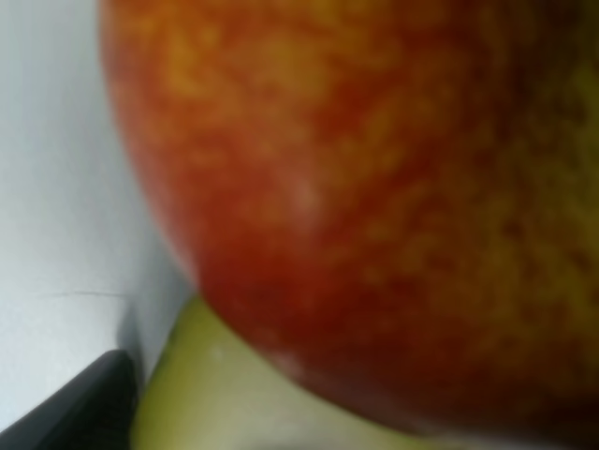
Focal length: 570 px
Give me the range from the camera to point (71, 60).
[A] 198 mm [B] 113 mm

[B] 113 mm

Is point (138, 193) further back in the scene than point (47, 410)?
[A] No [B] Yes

[B] Yes

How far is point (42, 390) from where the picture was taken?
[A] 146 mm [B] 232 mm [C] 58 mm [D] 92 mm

[A] 146 mm

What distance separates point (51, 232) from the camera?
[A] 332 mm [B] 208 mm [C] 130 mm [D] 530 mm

[C] 130 mm

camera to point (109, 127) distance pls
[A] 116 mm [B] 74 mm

[A] 116 mm

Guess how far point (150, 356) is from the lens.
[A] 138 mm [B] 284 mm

[A] 138 mm

